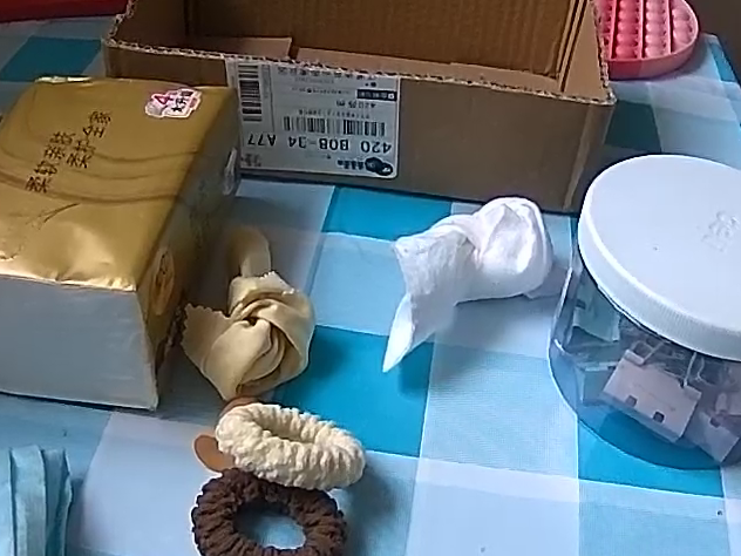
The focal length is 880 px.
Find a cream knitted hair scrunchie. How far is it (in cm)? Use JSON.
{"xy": [291, 448], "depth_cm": 25.7}
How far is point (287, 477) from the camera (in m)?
0.258
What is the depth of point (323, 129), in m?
0.374
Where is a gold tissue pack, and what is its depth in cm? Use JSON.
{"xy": [62, 246], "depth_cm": 27.0}
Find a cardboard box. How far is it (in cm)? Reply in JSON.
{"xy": [388, 88], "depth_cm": 35.4}
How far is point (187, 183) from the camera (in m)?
0.301
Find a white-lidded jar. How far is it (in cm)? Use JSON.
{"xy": [701, 295], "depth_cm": 26.2}
